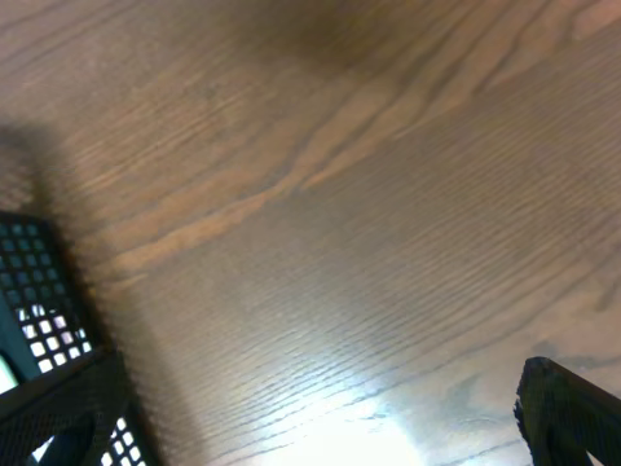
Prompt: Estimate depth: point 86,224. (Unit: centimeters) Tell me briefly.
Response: The distance from the camera to point 86,224 is 33.7 centimeters.

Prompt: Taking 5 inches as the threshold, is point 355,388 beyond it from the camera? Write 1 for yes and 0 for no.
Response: 1

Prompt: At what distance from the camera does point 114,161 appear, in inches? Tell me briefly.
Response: The distance between the lens and point 114,161 is 13.1 inches.

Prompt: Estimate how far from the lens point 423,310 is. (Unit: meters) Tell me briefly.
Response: The estimated depth of point 423,310 from the camera is 0.308 meters.

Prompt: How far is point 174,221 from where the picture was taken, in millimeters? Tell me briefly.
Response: Point 174,221 appears at a camera distance of 329 millimeters.

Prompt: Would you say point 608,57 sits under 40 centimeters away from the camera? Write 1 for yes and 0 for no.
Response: 1

